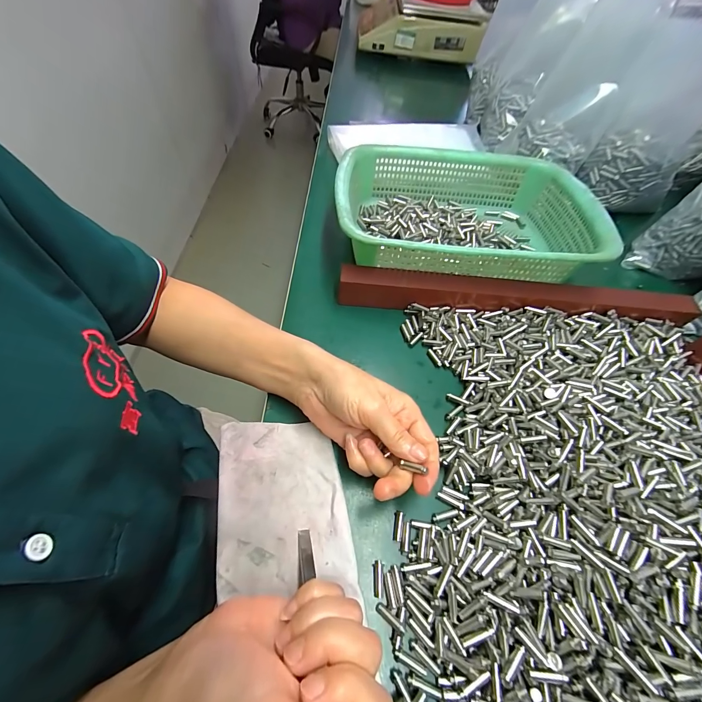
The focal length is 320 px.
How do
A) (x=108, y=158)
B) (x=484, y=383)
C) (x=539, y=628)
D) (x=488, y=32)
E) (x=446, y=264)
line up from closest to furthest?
(x=539, y=628), (x=484, y=383), (x=446, y=264), (x=488, y=32), (x=108, y=158)

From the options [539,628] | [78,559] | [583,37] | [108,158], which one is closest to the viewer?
[78,559]

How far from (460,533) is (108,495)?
8.84 inches

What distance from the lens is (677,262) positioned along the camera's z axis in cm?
42.0

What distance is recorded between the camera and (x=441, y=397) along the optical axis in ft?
1.007

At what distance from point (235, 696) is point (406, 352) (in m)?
0.269

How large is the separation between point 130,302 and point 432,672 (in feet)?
1.106

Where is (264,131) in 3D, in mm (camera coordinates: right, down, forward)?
(-594, -1503, 2198)

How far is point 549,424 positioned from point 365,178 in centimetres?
38.9

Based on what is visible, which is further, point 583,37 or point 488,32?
point 488,32

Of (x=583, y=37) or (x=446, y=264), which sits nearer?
(x=446, y=264)

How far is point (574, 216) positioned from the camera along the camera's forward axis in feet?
1.305

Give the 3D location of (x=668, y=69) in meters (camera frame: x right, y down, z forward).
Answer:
(0.408, -0.361, 0.411)

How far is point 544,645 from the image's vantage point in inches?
7.47

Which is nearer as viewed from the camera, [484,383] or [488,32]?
[484,383]

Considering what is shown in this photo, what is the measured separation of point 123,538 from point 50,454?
0.074 meters

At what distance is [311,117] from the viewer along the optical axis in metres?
2.229

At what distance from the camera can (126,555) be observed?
0.621 feet

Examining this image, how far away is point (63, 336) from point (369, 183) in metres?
0.416

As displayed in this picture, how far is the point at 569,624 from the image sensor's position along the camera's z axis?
7.53 inches

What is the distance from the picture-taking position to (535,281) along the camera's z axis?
1.161 ft

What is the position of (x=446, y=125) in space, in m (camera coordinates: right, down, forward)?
(0.175, -0.414, 0.588)

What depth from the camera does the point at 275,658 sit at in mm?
149
